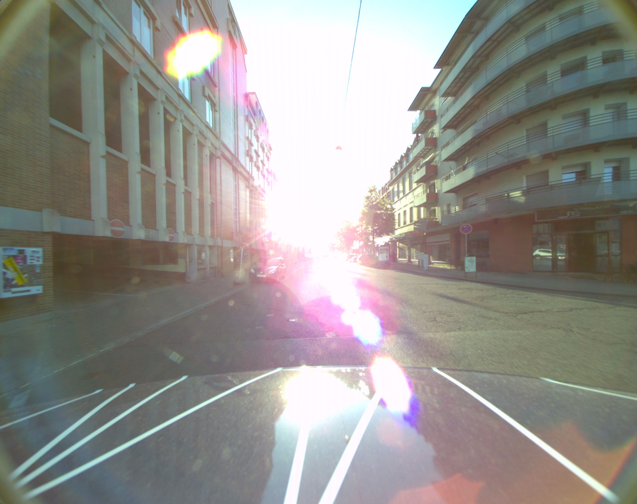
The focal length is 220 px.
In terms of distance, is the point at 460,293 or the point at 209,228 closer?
the point at 460,293

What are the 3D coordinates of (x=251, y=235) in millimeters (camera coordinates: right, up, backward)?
(-6387, 1783, -21012)

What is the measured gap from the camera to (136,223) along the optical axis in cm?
793

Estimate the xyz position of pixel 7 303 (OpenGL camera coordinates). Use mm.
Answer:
(-6281, -978, -4504)

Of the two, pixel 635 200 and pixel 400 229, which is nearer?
pixel 635 200

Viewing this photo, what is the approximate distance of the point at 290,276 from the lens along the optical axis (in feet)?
59.7

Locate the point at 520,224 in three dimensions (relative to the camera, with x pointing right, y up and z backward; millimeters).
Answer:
(12557, 1893, -13994)

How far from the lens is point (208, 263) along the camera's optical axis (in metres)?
13.4

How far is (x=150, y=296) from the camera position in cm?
890

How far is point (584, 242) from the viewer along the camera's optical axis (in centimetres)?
2083

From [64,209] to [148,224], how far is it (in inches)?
114

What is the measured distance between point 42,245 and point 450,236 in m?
24.6

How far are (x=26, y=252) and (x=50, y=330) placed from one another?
185cm

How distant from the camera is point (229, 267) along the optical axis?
16275 millimetres

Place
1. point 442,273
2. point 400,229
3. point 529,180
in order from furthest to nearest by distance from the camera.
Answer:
point 400,229 > point 442,273 > point 529,180

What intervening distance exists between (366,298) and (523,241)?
493 inches

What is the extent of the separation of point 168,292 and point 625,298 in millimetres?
17655

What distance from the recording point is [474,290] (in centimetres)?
995

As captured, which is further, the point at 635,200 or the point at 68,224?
the point at 635,200

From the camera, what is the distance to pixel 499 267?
15.4 meters

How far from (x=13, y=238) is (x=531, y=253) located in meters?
21.4

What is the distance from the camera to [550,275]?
13061mm

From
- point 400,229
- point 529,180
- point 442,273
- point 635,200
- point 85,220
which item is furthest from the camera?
point 400,229
